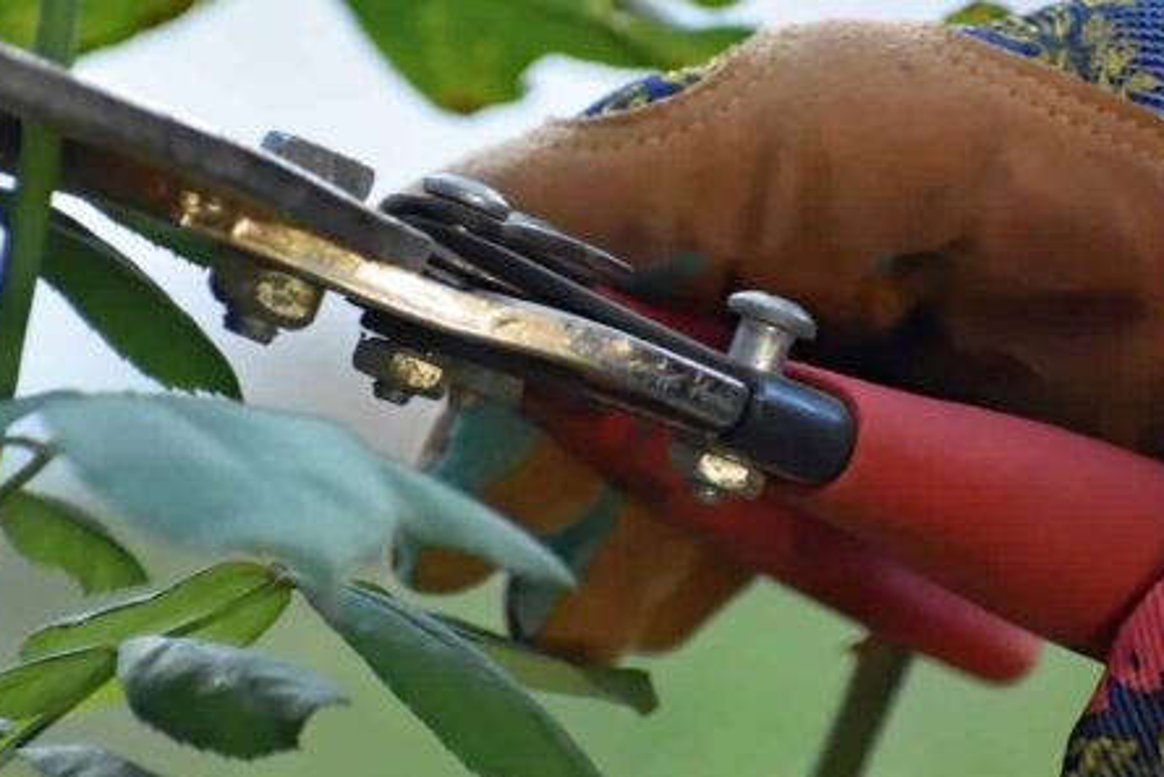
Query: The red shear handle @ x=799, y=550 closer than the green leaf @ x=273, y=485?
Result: no
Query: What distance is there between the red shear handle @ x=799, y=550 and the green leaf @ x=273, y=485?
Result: about 228 mm
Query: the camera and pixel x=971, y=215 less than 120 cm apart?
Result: yes
